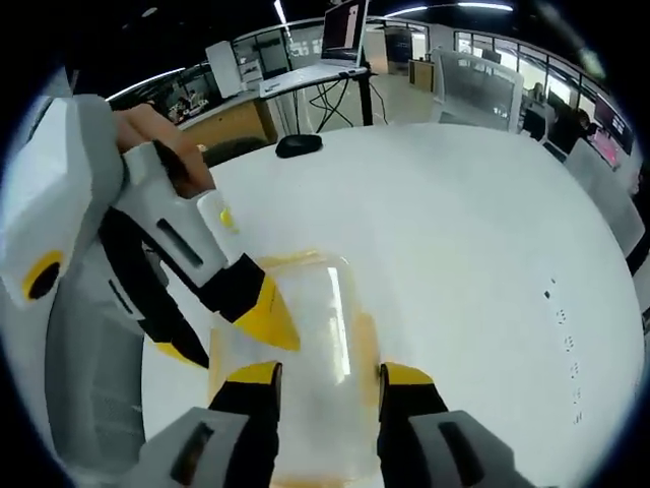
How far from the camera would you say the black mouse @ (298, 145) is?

39.4 cm

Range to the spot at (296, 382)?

18.0 cm

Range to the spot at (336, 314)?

21.2 cm

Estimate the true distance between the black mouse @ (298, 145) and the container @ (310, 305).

33.2 cm

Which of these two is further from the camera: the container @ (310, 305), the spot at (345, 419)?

The container @ (310, 305)

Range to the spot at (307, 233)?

27.8 cm

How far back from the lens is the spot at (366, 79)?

49.7 cm

